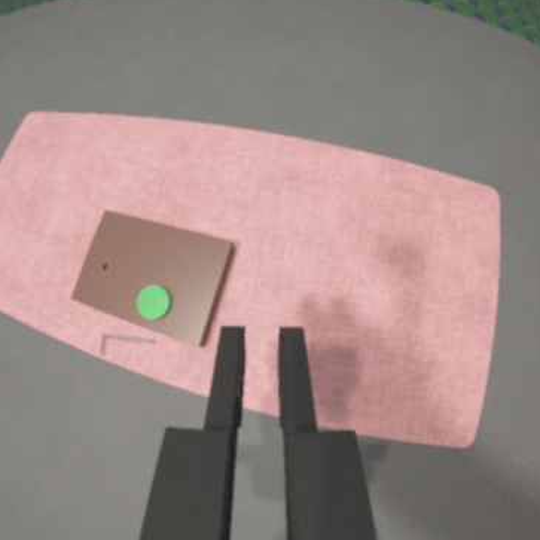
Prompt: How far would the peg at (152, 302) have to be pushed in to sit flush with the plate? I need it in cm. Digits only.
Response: 0.7

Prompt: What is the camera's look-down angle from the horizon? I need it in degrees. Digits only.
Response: 75

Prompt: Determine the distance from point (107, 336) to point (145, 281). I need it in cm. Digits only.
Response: 6.5

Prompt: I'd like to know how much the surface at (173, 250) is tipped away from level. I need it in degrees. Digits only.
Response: 0

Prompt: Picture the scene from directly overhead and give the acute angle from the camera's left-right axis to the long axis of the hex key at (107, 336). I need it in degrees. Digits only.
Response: 2

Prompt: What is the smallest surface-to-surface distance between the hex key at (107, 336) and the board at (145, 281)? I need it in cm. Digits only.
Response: 0.8

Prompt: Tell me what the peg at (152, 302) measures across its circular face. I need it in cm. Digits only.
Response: 2.8

